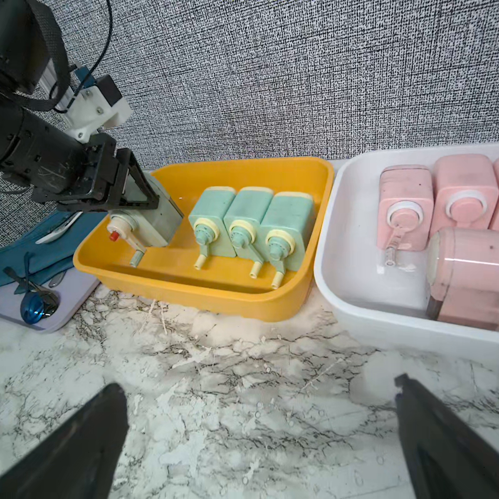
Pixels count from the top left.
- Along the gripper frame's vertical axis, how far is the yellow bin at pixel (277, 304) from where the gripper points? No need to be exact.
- Move the gripper 4 inches down.
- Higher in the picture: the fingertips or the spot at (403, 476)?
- The fingertips are higher in the picture.
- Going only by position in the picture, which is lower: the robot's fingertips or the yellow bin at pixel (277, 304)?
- The robot's fingertips are lower in the picture.
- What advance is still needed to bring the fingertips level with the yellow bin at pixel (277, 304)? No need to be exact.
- 7 inches more.
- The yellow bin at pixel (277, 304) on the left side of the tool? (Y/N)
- N
